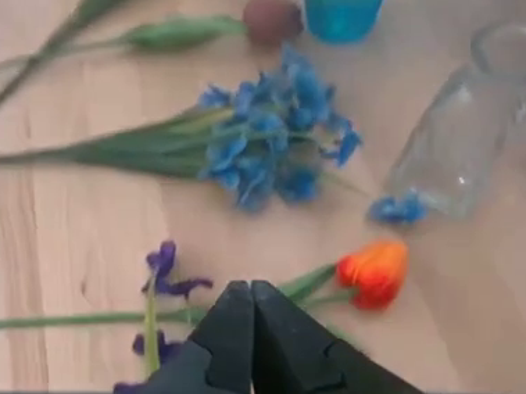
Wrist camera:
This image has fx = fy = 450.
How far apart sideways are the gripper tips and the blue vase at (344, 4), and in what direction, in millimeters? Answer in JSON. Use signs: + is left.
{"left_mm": -90}

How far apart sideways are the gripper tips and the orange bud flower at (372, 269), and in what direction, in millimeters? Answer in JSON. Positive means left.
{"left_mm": -81}

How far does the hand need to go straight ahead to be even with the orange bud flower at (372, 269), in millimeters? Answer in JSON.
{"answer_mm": 126}

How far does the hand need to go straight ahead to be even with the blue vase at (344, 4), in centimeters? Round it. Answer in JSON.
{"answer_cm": 26}

